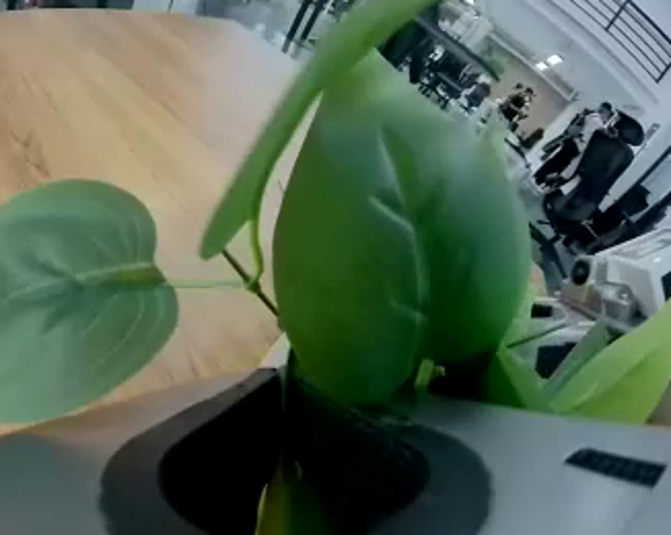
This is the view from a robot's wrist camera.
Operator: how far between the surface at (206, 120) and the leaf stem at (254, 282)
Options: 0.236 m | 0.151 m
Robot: 0.236 m
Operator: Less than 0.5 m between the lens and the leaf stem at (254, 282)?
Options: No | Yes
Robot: Yes
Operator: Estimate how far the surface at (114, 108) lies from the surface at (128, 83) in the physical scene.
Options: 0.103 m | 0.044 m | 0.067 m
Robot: 0.067 m
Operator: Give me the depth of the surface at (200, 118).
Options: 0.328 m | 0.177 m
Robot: 0.328 m
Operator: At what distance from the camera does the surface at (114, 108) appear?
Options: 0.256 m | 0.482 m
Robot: 0.256 m
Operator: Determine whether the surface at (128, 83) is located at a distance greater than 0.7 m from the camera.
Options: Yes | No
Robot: No
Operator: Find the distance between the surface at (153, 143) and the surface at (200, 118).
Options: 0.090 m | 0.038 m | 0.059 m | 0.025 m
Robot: 0.090 m
